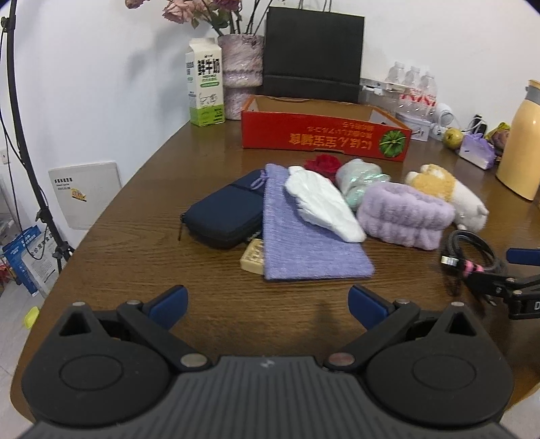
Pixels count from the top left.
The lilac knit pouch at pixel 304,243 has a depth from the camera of 233mm.
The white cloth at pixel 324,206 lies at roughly 246mm from the camera.
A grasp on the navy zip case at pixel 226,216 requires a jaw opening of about 79mm.
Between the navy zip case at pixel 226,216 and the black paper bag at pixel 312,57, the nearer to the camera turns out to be the navy zip case.
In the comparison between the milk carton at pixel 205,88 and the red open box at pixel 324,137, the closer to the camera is the red open box.
